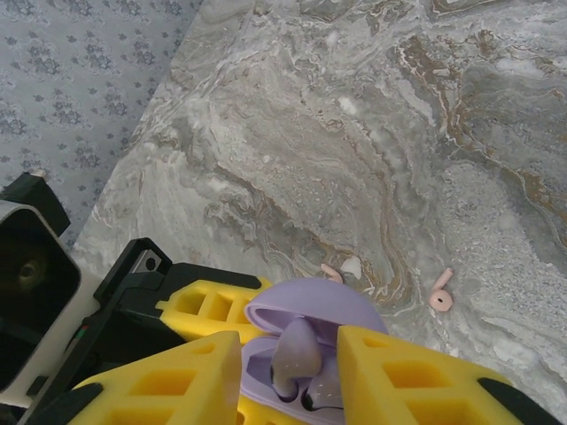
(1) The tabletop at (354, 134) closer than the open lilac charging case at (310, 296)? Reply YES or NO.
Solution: NO.
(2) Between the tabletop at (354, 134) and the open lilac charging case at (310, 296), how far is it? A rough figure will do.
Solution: 11 in.
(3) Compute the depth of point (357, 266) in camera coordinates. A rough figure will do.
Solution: 12 in.
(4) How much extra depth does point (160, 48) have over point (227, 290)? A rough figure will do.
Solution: 22 in.
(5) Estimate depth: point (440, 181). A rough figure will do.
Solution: 12 in.
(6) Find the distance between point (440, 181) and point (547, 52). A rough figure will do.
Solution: 5 in.
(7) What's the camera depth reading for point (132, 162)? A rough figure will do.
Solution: 24 in.
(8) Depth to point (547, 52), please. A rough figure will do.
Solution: 11 in.
